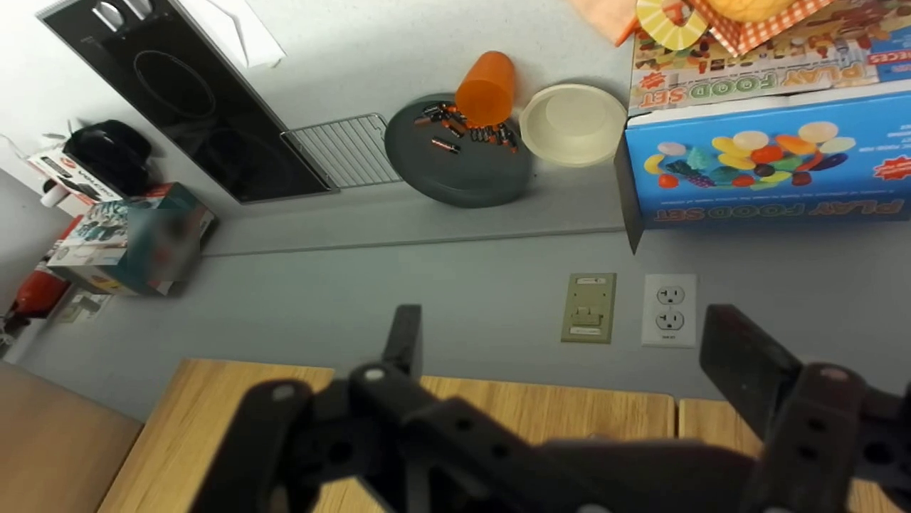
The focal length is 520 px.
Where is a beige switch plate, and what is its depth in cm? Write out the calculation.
Position in the image: (587, 308)
Opposite edges: (565, 305), (613, 310)
Apparent size = √((613 - 565)² + (310 - 305)²) = 48 px
Real size ≈ 7.0 cm
Distance from the camera = focal length × real size / apparent size = 520 × 7.0 / 48 = 75.8 cm
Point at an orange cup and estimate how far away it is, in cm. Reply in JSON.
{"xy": [487, 88], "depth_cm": 68.5}
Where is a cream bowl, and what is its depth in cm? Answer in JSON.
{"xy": [573, 124], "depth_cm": 79.9}
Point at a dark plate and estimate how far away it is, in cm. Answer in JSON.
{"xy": [456, 170], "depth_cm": 93.2}
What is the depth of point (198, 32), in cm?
82.8
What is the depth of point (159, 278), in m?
1.199
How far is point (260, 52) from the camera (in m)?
0.834
